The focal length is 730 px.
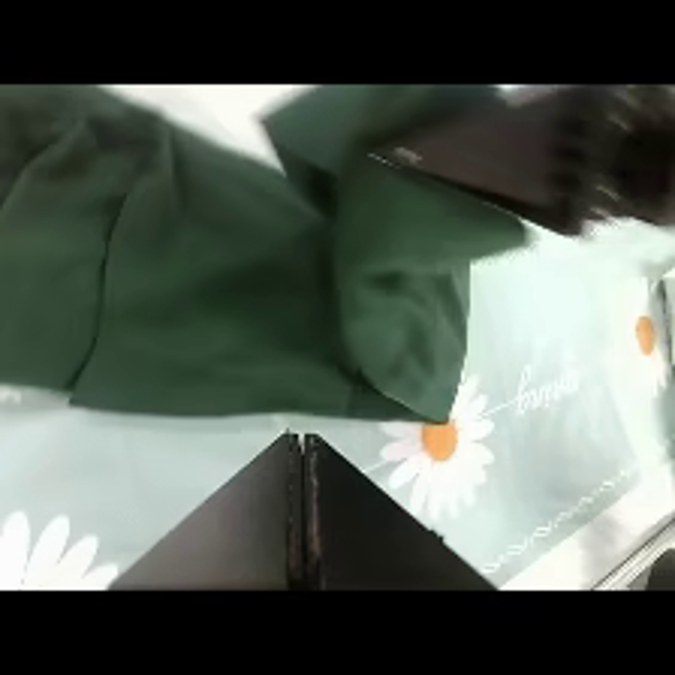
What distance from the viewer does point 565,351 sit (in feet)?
2.04

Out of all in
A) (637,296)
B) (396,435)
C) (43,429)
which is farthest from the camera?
(637,296)

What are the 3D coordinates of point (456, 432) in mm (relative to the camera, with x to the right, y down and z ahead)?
(104, 61, 531)

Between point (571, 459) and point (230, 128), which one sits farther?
point (571, 459)

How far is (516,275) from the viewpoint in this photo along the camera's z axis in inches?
23.29

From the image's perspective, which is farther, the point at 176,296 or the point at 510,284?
the point at 510,284

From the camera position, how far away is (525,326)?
593 mm

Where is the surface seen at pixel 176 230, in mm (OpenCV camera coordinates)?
(-78, -67, 409)

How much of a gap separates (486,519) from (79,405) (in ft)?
1.04

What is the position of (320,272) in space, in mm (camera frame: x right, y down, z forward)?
(4, -49, 468)

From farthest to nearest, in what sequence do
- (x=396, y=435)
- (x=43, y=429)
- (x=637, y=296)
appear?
(x=637, y=296) > (x=396, y=435) > (x=43, y=429)

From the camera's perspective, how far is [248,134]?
1.462 ft

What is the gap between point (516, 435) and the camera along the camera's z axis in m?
0.57

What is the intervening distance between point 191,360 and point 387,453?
0.515 ft

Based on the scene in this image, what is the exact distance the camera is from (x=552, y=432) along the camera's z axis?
0.60 m

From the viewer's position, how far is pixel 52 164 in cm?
37.1

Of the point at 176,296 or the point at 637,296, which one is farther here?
the point at 637,296

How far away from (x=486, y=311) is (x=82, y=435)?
32.8 centimetres

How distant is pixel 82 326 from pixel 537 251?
39.7cm

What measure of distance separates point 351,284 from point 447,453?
15.0 cm

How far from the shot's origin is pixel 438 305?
1.744 feet

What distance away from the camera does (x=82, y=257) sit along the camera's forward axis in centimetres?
37.6

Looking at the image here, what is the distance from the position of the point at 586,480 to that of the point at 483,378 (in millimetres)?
155
